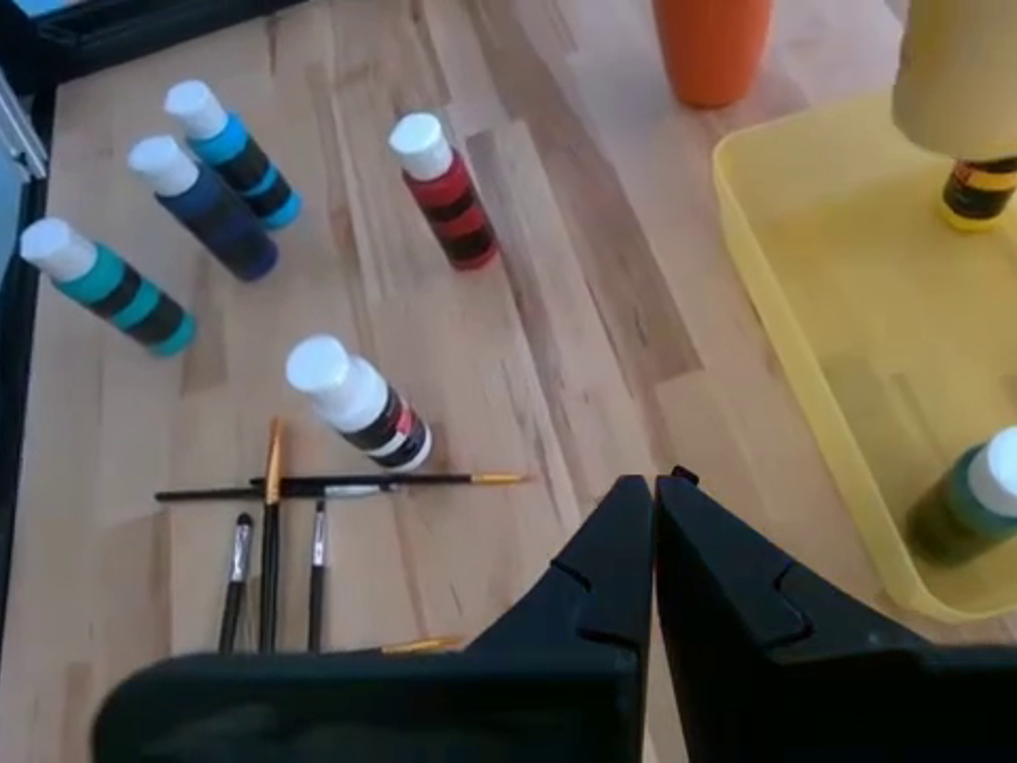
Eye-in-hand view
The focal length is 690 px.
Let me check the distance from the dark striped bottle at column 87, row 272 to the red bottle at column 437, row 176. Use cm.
About 19.8 centimeters, straight-line.

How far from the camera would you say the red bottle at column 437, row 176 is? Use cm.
Depth: 36.1 centimeters.

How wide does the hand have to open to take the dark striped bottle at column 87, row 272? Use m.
Roughly 0.032 meters.

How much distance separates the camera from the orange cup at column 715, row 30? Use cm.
That's 39.6 centimeters.

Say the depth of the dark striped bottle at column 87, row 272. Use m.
Close to 0.369 meters.

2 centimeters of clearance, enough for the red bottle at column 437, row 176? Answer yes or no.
no

